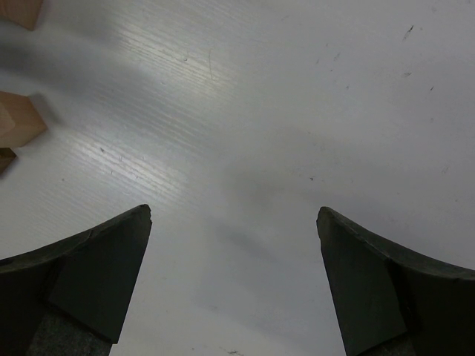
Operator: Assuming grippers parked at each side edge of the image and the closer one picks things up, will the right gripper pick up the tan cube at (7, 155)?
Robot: no
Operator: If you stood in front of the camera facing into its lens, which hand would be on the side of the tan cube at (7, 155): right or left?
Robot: right
